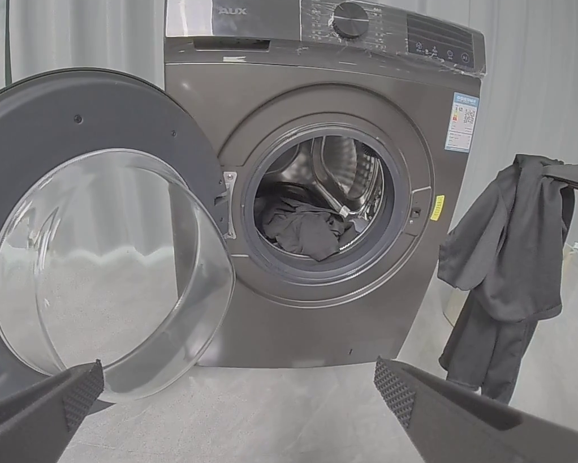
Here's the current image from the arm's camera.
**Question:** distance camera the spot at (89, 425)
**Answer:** about 0.496 m

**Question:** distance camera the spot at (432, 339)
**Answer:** about 0.920 m

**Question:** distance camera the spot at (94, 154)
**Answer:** about 0.243 m

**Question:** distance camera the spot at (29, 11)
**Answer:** about 0.595 m

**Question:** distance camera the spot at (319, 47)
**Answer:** about 0.421 m

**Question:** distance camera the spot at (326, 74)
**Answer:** about 0.445 m

